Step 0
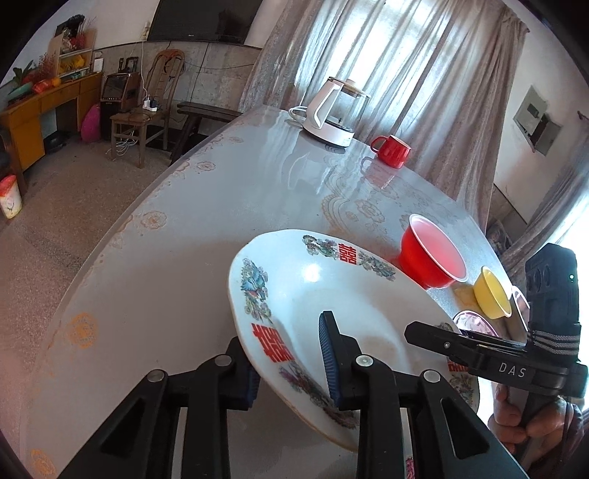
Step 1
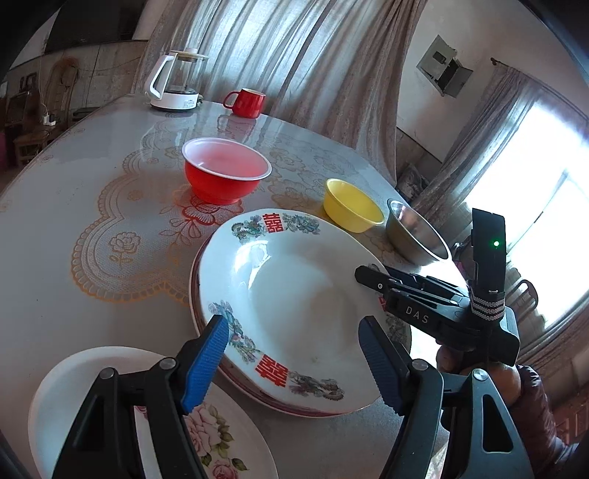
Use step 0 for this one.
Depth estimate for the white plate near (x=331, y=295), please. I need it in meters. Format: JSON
{"estimate_m": 0.183}

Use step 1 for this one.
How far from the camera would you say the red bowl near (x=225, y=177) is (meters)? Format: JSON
{"estimate_m": 0.212}

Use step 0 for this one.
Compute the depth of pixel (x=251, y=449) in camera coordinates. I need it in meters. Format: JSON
{"estimate_m": 0.100}

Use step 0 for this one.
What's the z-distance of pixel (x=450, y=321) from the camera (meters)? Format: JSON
{"estimate_m": 0.169}

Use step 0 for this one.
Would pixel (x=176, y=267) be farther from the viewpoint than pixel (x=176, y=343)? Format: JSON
{"estimate": true}

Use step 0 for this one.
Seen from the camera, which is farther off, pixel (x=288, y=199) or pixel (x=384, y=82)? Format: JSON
{"estimate": "pixel (x=384, y=82)"}

